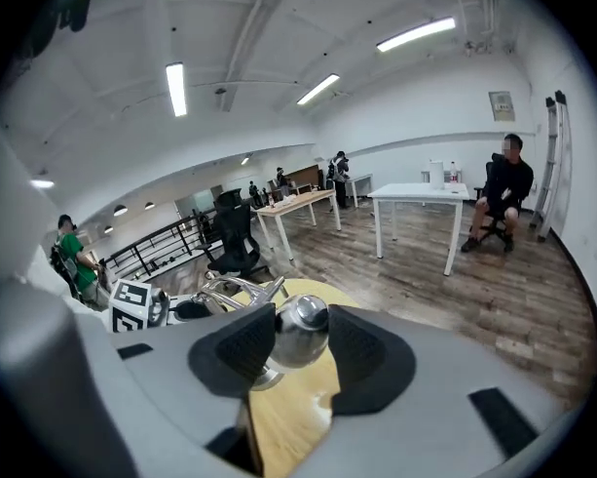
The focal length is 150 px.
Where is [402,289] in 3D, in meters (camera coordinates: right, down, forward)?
(0.932, 0.458, 1.125)

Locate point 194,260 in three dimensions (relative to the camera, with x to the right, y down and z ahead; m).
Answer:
(-2.587, 0.564, 3.195)

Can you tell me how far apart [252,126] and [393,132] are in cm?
369.2

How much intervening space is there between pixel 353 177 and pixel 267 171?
3811 mm

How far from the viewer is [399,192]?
3.788 feet

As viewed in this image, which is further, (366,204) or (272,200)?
(366,204)

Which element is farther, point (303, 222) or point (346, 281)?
point (303, 222)

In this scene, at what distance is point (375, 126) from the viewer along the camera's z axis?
2.895 metres

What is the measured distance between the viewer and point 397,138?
2.640 meters

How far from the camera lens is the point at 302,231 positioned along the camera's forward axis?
3.084 metres

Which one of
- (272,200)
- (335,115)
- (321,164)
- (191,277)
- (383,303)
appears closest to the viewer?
(383,303)

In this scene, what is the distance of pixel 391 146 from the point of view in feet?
9.458

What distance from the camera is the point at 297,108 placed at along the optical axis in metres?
3.789

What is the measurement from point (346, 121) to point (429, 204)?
10.407 feet

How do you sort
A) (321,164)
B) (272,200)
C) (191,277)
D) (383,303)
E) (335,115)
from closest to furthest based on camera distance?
(383,303), (272,200), (191,277), (335,115), (321,164)

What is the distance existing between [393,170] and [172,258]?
6.492 metres

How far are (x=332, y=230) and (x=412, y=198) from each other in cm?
170.7

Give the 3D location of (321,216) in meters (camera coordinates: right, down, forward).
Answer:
(0.600, -0.587, 3.696)

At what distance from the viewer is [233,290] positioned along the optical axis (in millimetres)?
1797

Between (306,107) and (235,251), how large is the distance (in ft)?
16.238

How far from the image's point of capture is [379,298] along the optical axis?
1.131 meters

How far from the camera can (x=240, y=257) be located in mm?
1483

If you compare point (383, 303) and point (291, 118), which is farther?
point (291, 118)
